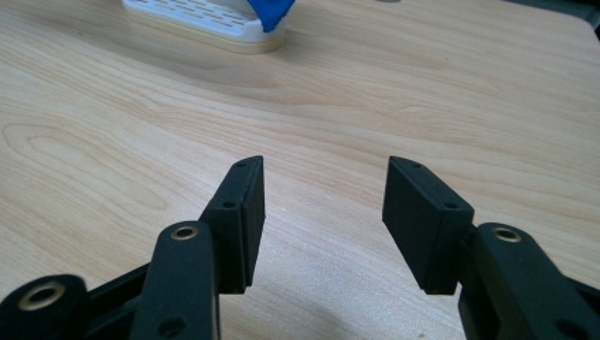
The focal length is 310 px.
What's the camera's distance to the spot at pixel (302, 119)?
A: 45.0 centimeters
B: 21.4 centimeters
B
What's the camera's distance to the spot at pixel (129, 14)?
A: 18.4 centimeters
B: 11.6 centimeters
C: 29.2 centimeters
C
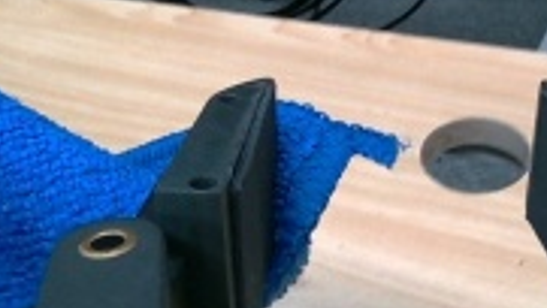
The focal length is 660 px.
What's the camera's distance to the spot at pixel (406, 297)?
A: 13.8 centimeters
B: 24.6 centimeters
B
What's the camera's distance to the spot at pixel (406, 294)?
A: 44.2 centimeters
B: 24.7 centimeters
B
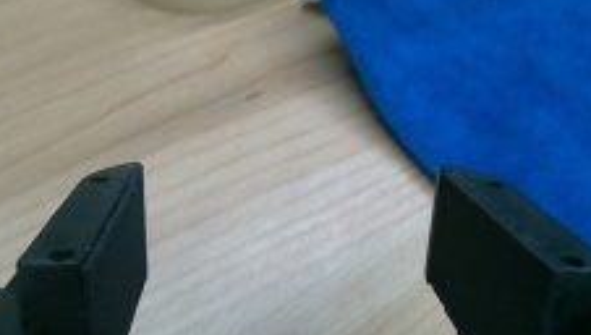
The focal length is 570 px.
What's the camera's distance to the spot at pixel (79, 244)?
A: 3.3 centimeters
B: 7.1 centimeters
B
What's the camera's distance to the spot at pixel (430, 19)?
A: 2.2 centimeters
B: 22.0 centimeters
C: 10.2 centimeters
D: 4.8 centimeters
B
